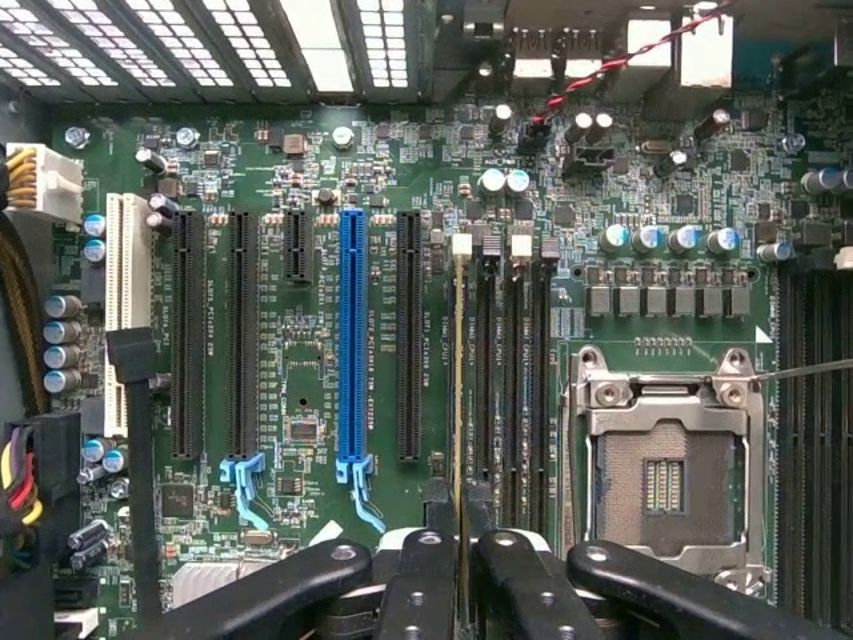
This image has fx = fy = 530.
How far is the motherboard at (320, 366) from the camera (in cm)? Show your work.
Physical size ≈ 26.9 cm
Edge pixels: (60, 372), (777, 358)
Apparent size = √((777 - 60)² + (372 - 358)²) = 717 px
Depth = focal length · physical size / apparent size = 530 · 26.9 / 717 = 19.9 cm
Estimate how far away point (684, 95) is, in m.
0.177
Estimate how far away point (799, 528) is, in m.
0.196
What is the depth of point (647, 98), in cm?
19.1
